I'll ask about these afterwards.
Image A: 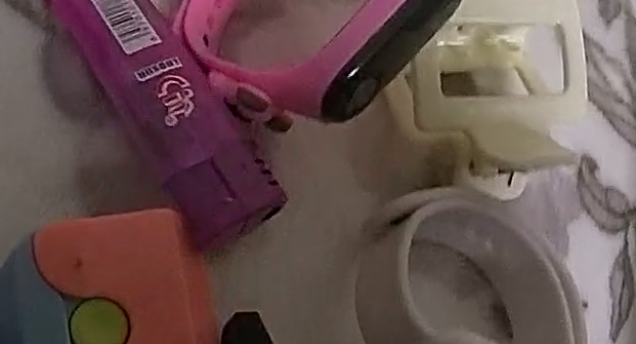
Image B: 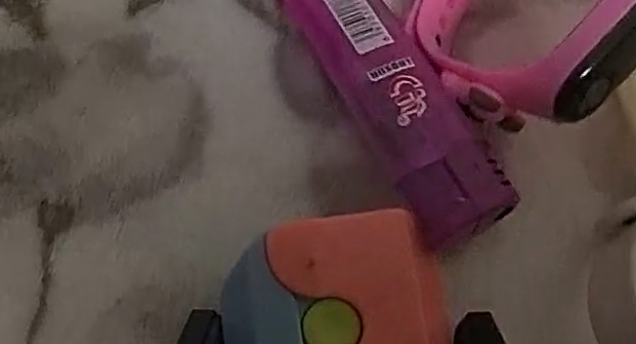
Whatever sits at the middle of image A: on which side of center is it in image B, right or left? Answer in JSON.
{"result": "right"}
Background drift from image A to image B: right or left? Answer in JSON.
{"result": "right"}
